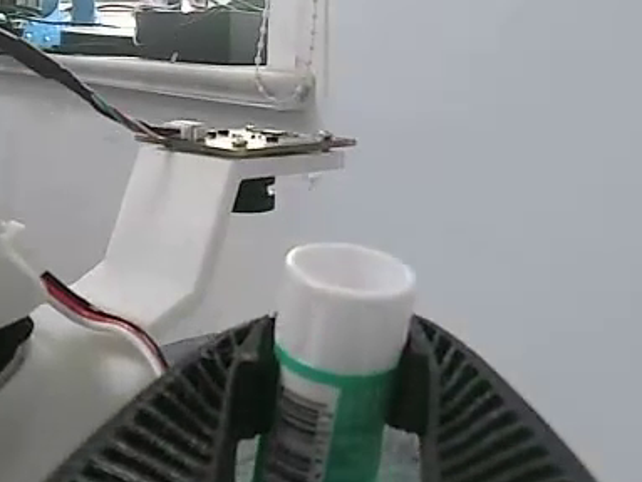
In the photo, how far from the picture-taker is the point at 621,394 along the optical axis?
1.424ft

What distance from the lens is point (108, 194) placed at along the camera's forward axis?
83.4 centimetres

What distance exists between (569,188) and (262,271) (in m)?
0.305

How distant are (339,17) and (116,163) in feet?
1.123

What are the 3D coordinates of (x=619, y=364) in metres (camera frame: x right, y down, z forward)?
(0.172, 0.071, 0.432)

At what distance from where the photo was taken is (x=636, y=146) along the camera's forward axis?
0.408 metres

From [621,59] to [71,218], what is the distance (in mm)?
679

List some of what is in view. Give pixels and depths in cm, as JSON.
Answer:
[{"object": "plain white wall", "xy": [631, 34], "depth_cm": 40.6}]

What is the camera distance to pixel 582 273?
44.1 cm

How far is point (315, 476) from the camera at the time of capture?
0.384ft

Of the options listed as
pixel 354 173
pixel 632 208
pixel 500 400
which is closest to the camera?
pixel 500 400

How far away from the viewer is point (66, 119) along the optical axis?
89.0cm

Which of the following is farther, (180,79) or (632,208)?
(180,79)

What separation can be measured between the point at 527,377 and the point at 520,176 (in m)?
0.128

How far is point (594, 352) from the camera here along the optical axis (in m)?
0.443

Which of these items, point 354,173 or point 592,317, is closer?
point 592,317

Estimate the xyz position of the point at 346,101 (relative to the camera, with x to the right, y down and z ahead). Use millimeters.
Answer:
(19, -107, 570)

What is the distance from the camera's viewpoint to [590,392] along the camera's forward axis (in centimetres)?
44.8
